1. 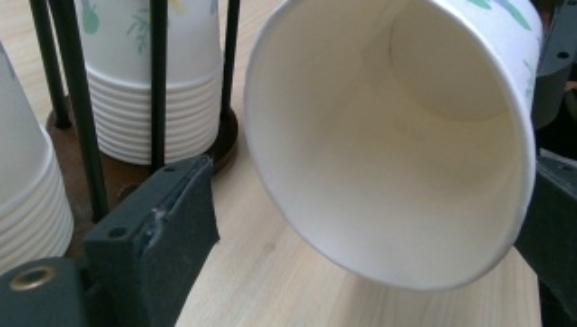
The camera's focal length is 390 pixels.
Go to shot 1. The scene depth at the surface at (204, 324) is 6.8 in.
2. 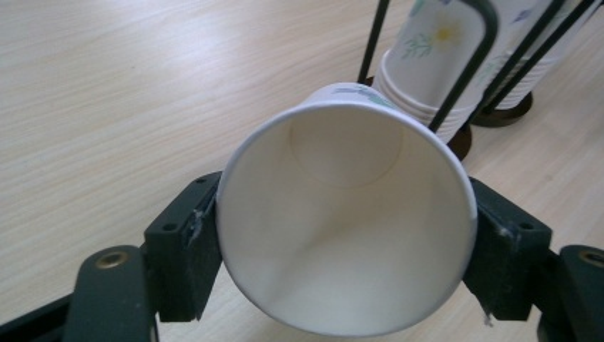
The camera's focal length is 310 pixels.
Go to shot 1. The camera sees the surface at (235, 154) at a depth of 10.1 in.
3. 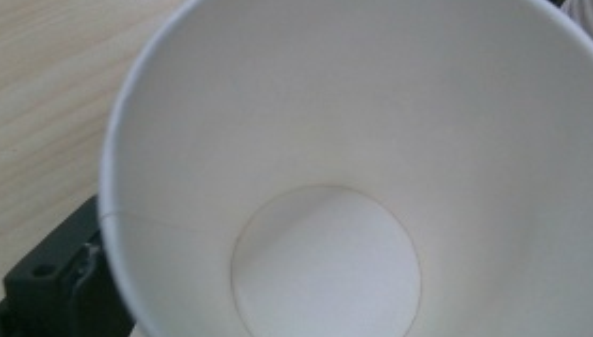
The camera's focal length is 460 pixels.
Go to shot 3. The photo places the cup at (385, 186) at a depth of 4.6 in.
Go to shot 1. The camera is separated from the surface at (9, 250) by 5.6 in.
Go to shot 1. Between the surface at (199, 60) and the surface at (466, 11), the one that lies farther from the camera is the surface at (199, 60).
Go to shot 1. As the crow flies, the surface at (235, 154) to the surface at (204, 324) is 4.4 in.
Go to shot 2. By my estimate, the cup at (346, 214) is 4.3 in from the camera.
